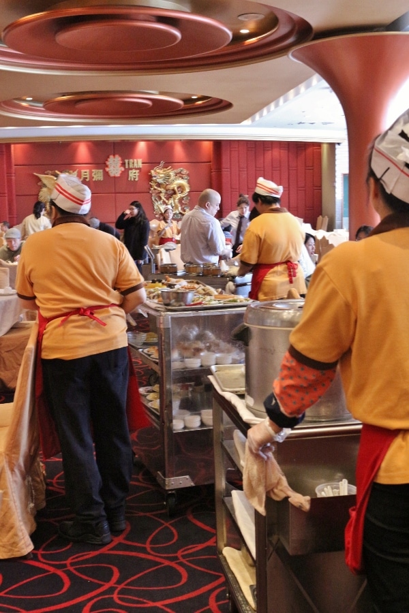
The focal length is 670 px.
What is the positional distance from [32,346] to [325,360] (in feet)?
5.87

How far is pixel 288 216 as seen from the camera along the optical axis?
4.50 metres

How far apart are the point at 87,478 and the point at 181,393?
2.08 feet

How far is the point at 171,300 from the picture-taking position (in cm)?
331

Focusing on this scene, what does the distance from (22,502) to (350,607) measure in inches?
62.8

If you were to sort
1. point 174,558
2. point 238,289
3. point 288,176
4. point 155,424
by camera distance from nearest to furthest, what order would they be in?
point 174,558 → point 155,424 → point 238,289 → point 288,176

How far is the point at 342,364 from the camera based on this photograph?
4.52ft

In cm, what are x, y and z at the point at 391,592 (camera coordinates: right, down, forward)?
(36, 55, 127)

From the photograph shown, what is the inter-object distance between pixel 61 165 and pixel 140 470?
42.5 feet

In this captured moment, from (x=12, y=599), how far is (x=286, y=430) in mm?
1566

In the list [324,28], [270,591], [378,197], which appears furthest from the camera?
[324,28]

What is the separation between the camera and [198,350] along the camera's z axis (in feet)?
10.9

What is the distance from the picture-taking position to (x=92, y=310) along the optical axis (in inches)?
115

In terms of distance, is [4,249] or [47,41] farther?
[4,249]

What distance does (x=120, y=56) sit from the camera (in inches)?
293

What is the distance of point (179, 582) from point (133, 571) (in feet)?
0.73

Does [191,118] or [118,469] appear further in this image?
[191,118]

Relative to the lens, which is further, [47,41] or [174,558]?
[47,41]

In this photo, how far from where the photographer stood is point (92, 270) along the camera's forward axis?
2.88 metres

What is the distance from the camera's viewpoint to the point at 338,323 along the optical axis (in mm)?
1296

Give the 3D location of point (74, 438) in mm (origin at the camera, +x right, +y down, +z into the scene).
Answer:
(-575, 584, 2945)

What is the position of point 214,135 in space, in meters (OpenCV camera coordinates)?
(0.23, -3.95, 15.37)

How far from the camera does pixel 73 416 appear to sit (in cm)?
293
